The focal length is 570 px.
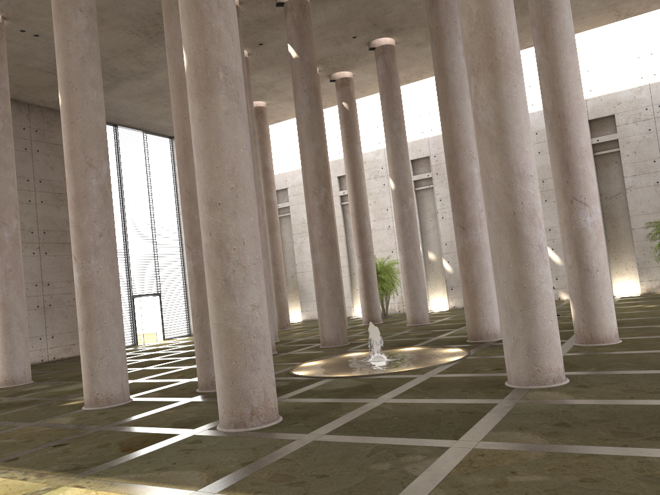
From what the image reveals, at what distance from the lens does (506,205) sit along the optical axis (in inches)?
321

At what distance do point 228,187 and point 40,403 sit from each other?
7.42 m

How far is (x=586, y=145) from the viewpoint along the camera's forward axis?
11.4m

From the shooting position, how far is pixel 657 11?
22.7m

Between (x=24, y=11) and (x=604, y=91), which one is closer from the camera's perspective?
(x=24, y=11)

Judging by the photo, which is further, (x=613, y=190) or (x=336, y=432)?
(x=613, y=190)

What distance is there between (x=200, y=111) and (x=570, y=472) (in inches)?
237

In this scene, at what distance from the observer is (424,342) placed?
14.8 metres

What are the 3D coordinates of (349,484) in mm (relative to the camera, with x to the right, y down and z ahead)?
(171, 2055, 4959)

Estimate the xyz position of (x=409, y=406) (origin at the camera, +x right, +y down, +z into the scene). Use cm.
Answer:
(107, 214, 769)

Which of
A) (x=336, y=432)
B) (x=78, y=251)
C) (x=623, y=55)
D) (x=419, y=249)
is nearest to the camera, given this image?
(x=336, y=432)

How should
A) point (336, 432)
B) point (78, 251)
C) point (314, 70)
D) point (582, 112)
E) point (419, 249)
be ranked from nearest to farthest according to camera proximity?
point (336, 432)
point (78, 251)
point (582, 112)
point (314, 70)
point (419, 249)

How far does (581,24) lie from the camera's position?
71.0ft

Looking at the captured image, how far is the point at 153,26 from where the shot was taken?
713 inches

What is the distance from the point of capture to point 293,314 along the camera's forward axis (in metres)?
31.5

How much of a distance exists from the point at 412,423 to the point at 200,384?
5.40m

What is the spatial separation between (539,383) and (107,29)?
54.3 ft

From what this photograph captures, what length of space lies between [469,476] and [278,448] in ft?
7.64

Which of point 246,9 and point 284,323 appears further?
point 284,323

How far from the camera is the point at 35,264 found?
892 inches

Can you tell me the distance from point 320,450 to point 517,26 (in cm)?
1969

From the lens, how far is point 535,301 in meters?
8.01

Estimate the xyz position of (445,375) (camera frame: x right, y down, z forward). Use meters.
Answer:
(1.97, 2.17, 9.72)
